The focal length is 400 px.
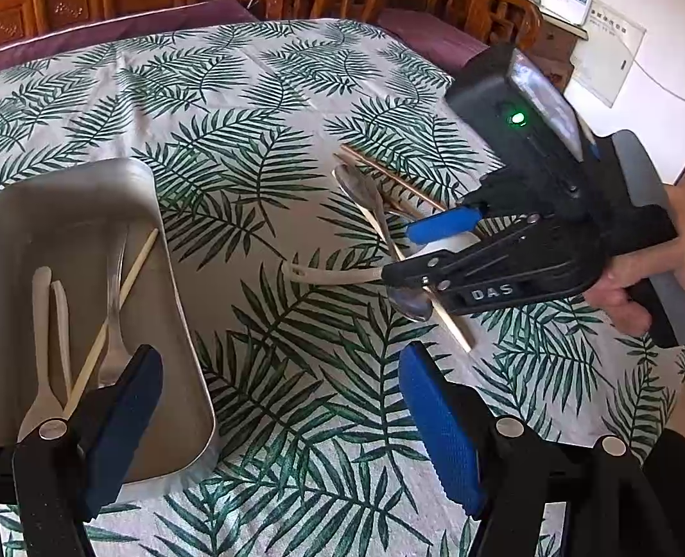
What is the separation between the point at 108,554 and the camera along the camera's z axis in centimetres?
13.6

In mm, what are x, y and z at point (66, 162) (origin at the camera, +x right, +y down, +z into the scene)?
(-254, -106, 289)

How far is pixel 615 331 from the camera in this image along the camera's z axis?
1.004 feet

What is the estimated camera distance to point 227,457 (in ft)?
0.617

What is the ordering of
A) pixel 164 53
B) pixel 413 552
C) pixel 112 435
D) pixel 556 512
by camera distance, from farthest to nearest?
pixel 164 53 → pixel 556 512 → pixel 413 552 → pixel 112 435

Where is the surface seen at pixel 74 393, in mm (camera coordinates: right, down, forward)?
(-141, 66, 171)

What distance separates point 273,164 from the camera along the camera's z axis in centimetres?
34.1

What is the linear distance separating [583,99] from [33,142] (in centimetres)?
198.0

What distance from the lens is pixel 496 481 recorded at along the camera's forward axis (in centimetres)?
7.1

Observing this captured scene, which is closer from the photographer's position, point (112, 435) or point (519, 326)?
point (112, 435)

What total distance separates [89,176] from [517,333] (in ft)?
1.091

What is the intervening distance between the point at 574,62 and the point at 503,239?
1.838 meters

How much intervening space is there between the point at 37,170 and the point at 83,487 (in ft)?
1.135

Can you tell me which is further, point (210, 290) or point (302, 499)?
point (210, 290)

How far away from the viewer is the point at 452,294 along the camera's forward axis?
0.194m

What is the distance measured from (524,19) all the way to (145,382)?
147.0 cm

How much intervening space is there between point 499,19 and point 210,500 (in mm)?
1526

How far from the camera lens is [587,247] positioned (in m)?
0.150

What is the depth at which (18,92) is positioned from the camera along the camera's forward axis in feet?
1.147

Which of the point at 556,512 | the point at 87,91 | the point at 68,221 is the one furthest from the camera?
the point at 87,91

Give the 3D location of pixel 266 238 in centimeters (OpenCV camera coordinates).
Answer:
(-5.5, -2.9, 28.5)

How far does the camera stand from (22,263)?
213 millimetres

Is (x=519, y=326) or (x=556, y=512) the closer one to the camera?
(x=556, y=512)
